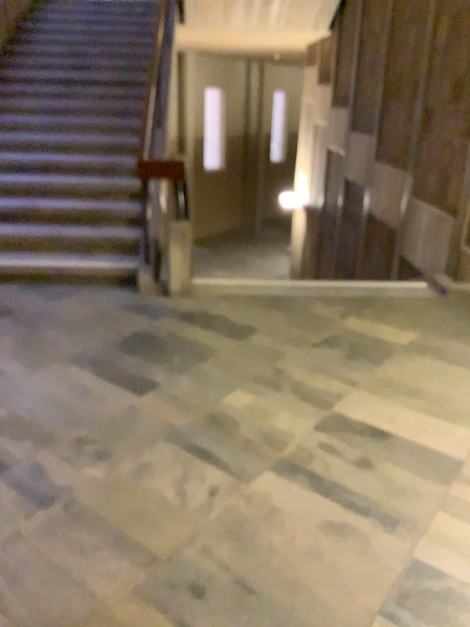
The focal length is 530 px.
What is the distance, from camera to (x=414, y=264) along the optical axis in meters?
4.86

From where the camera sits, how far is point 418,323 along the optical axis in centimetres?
351

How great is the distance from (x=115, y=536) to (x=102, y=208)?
3.34 meters

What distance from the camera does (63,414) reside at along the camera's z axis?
2381 millimetres

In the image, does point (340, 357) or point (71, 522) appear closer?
point (71, 522)

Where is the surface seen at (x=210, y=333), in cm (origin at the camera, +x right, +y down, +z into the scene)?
(-14, 16, 328)

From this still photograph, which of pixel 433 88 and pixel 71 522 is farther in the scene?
pixel 433 88

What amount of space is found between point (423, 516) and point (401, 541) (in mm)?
161

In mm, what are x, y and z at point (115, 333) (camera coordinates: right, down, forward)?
(-721, 160, 3225)

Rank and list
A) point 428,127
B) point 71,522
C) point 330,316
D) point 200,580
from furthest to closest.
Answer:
point 428,127 > point 330,316 > point 71,522 > point 200,580

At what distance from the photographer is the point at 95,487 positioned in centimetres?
194

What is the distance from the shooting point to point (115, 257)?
4.23 metres

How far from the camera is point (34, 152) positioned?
4.91 meters

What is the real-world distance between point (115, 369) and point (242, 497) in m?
1.14

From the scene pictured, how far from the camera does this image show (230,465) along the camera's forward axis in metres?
2.09

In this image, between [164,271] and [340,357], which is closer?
[340,357]

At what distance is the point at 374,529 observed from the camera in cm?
179

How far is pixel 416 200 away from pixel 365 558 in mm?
3802

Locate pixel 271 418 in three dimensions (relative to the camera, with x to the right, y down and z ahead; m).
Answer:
(0.17, 0.51, 2.41)

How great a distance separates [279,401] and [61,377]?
1.10 meters

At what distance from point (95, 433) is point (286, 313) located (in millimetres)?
1738

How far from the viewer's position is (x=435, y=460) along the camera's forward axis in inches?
84.8

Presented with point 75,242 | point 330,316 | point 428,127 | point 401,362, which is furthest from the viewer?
point 428,127
